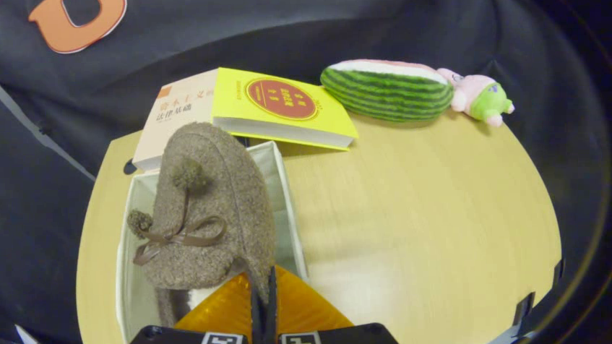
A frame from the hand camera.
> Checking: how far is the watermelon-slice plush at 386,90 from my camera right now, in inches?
15.6
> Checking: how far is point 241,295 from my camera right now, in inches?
3.8
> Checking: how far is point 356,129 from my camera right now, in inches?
19.4
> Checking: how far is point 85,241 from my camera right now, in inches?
13.0
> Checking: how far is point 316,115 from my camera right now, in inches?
15.8
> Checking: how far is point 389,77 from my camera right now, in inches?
15.0
